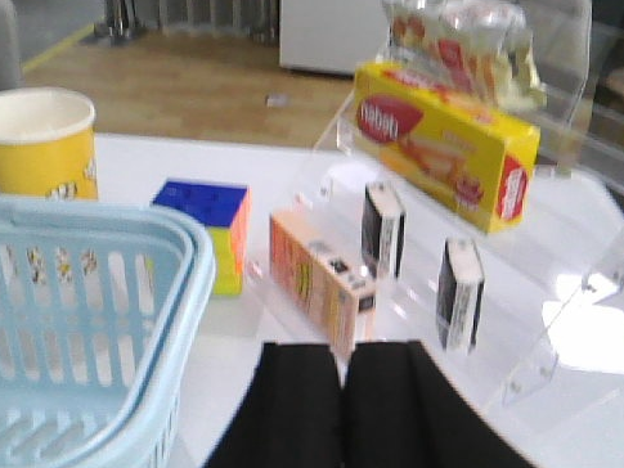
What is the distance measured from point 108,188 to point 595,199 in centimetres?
65.7

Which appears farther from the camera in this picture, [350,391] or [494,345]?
[494,345]

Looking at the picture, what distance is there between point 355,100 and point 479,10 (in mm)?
148

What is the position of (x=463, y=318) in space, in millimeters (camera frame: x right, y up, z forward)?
(114, -63, 476)

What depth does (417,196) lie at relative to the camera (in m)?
0.571

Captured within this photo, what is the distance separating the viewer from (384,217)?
0.524 metres

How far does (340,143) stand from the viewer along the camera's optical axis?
65.2 cm

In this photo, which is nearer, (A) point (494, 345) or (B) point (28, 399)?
(B) point (28, 399)

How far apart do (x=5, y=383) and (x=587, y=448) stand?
0.472m

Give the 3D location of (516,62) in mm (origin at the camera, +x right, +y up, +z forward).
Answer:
(162, 136, 497)

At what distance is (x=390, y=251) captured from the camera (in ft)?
1.790

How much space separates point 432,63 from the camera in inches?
22.17

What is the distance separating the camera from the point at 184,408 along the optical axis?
0.533 m

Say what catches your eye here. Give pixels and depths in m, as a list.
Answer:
- colour cube [207, 214]: 0.621 m
- yellow nabati box [445, 142]: 0.512 m
- snack bag [463, 34]: 0.498 m
- orange box [321, 278]: 0.573 m
- yellow cup [32, 151]: 0.562 m

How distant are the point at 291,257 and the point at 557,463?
290 mm

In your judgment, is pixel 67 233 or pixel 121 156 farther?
pixel 121 156

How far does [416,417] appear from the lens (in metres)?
0.093

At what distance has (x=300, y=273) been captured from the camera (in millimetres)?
608
